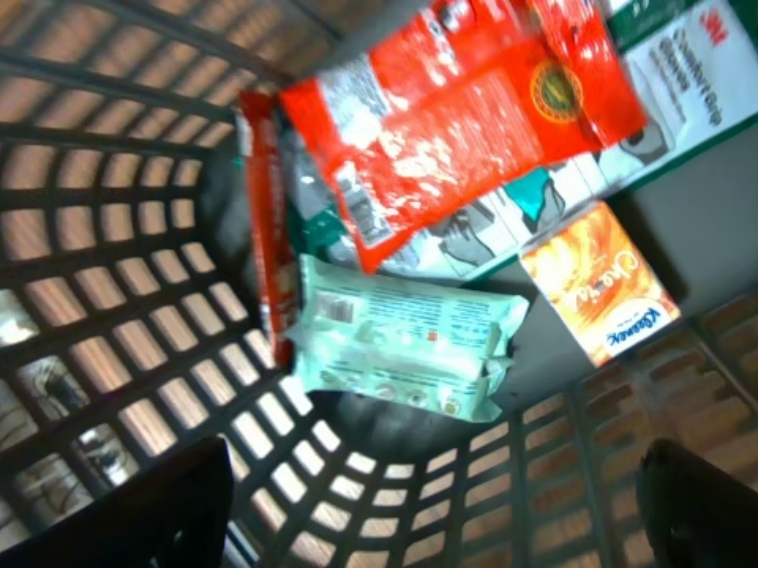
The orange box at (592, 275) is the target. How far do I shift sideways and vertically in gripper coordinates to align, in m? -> Move the gripper 0.082 meters right and 0.037 meters down.
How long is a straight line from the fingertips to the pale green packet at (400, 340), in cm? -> About 19.4 centimeters.
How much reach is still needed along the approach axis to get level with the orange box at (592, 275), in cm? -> Around 16.3 centimeters forward.
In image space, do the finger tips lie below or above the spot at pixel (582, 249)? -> The finger tips appear below the spot at pixel (582, 249) in the picture.
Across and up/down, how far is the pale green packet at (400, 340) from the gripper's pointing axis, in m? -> Go 0.017 meters left and 0.082 meters down.
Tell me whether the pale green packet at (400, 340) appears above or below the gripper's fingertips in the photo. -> In the photo, the pale green packet at (400, 340) is above the gripper's fingertips.
